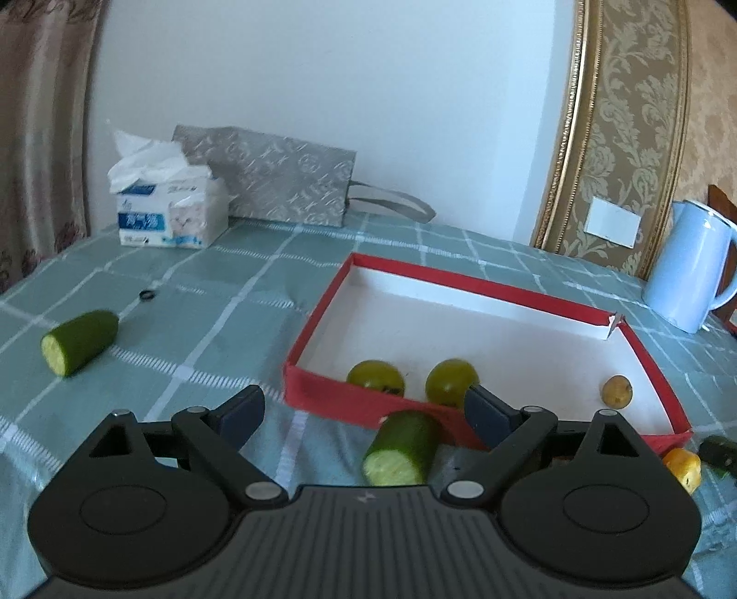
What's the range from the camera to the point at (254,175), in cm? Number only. 45.7
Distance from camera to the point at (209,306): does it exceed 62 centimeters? No.
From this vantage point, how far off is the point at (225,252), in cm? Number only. 38.0
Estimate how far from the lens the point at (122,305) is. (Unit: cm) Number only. 25.5
